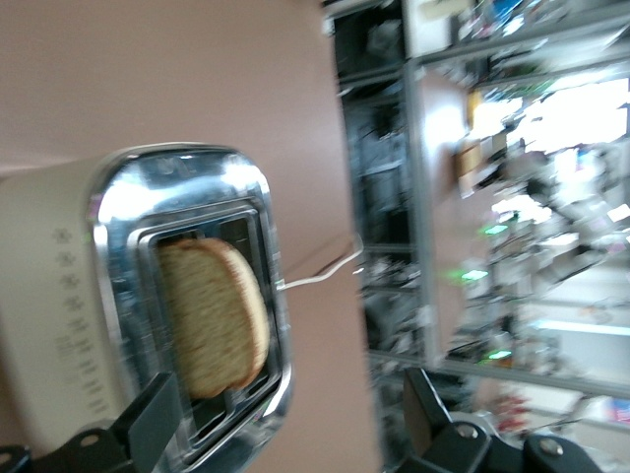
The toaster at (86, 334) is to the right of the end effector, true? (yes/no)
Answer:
no
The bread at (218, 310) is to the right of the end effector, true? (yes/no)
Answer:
no
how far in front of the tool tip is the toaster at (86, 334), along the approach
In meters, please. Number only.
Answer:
0.053
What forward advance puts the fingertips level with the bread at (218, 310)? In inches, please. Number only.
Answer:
3.0
